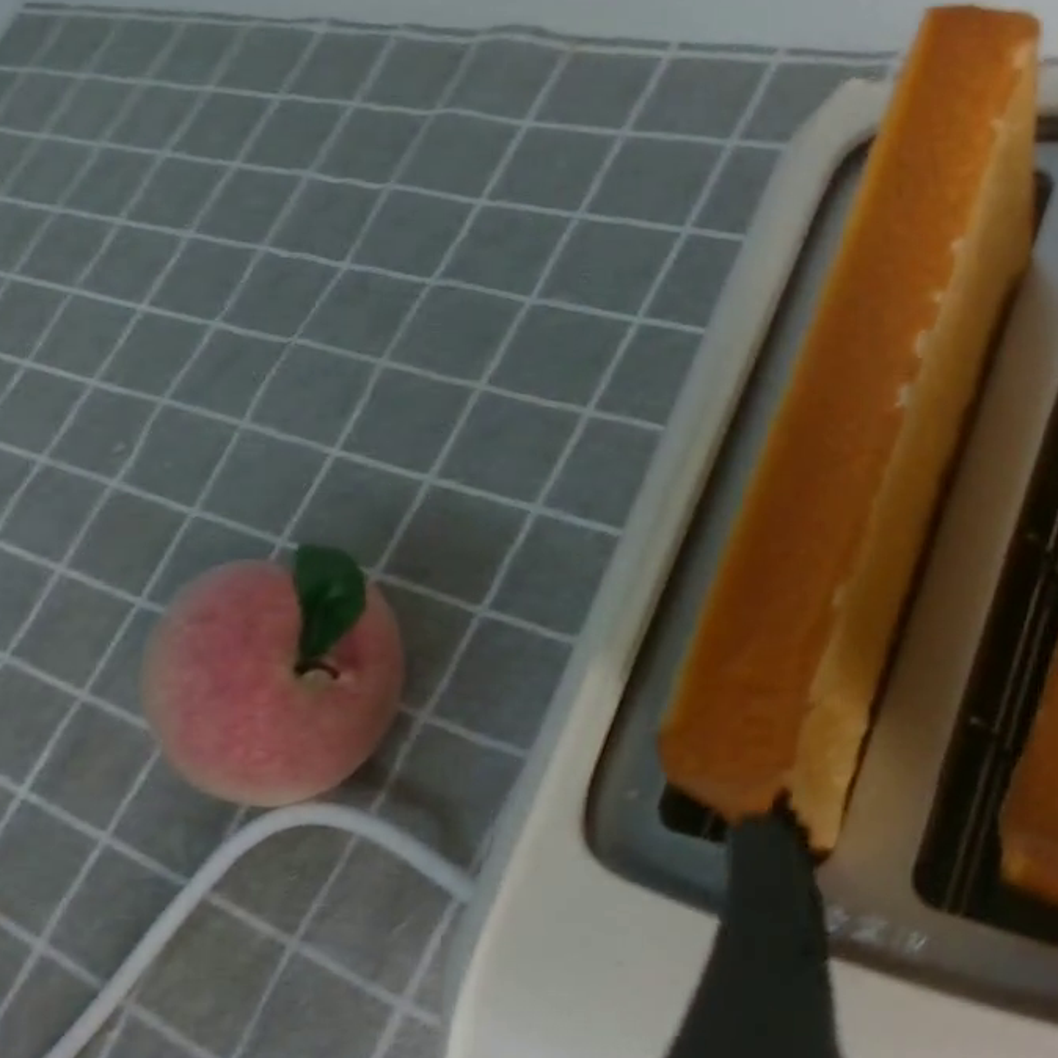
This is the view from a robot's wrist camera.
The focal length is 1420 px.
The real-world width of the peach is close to 79mm.
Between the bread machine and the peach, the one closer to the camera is the bread machine.
